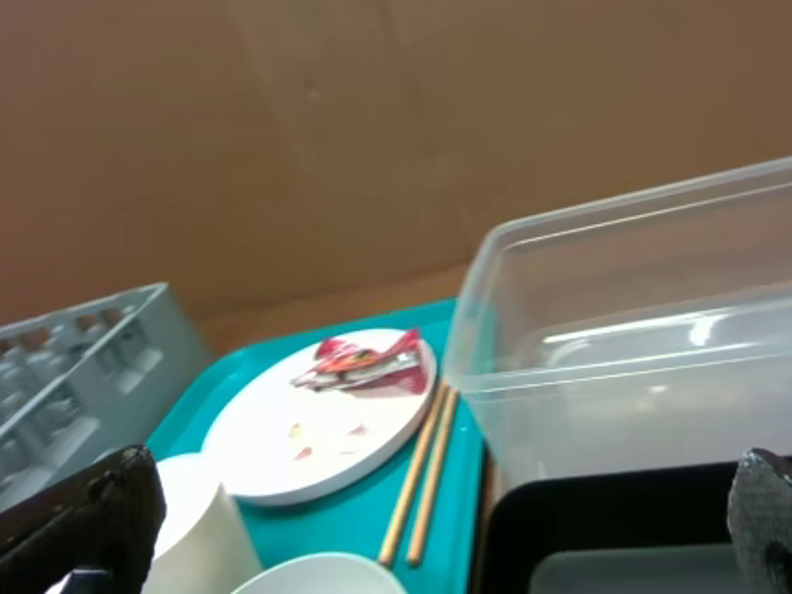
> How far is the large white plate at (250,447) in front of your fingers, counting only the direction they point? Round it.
0.29 m
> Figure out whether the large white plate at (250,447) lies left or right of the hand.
left
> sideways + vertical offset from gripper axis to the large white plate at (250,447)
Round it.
0.15 m left / 0.25 m down
